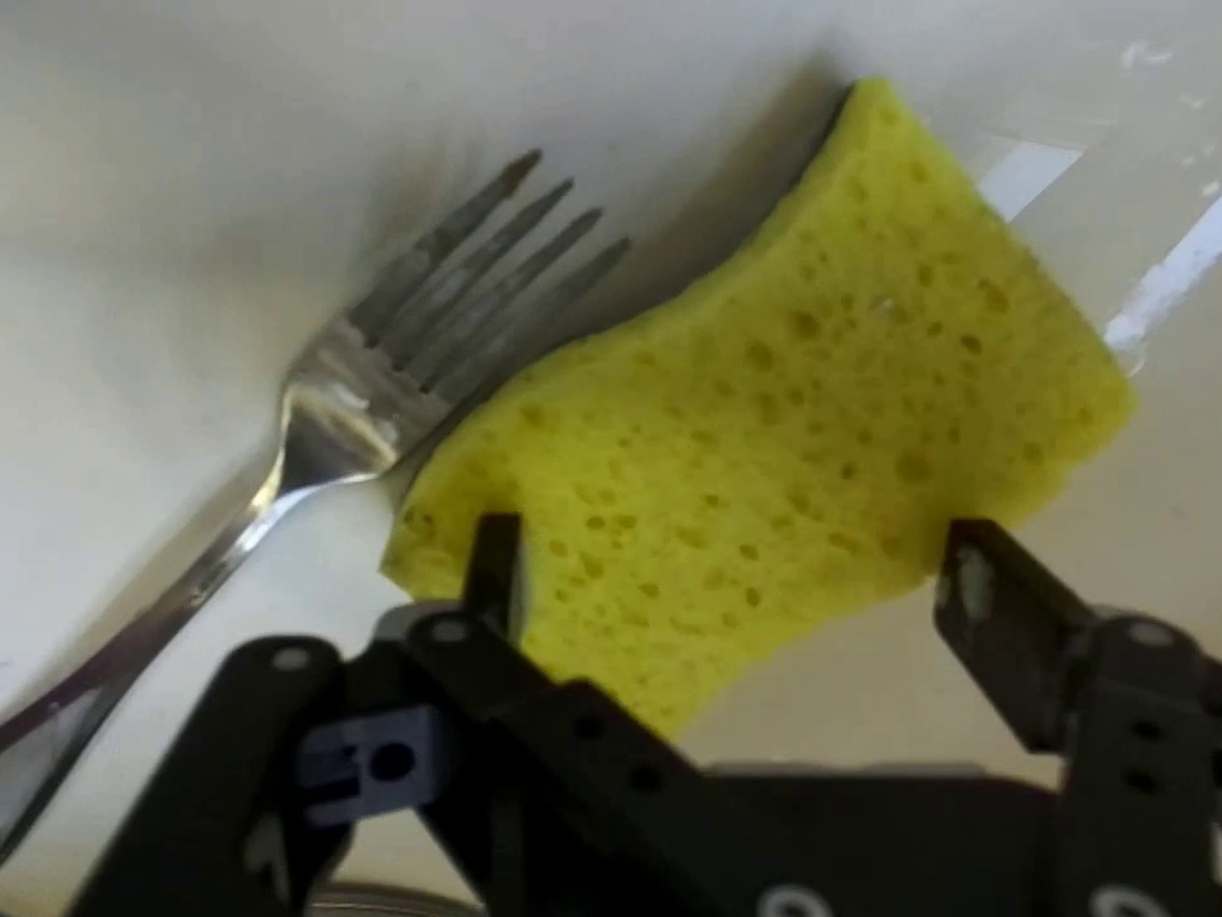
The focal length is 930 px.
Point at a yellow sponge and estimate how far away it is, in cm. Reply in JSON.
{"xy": [751, 420], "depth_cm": 15.6}
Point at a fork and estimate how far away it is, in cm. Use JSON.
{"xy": [325, 434], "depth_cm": 17.2}
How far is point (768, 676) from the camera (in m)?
0.202
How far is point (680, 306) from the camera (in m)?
0.154
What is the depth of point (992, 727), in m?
0.208
